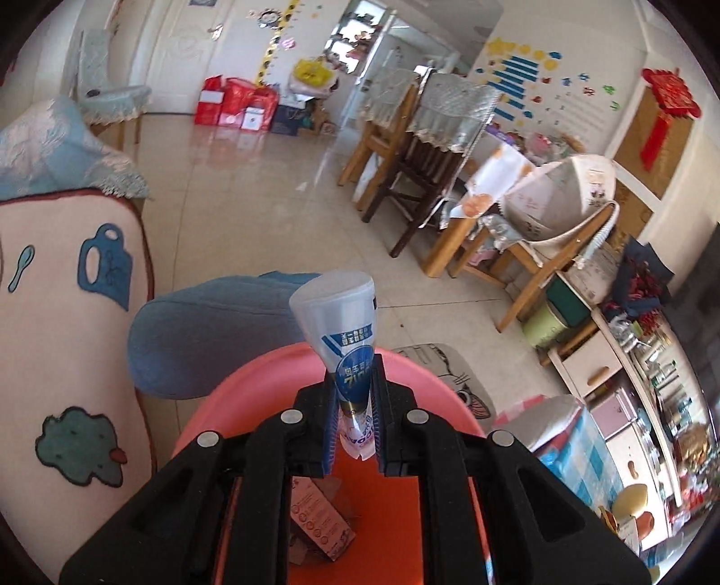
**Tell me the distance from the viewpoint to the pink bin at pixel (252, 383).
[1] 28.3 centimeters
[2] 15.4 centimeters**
2

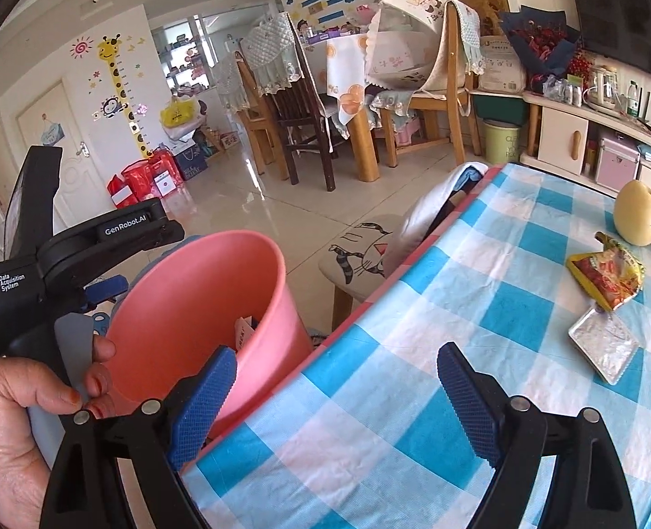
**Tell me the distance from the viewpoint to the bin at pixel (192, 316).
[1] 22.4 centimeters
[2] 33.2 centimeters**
2

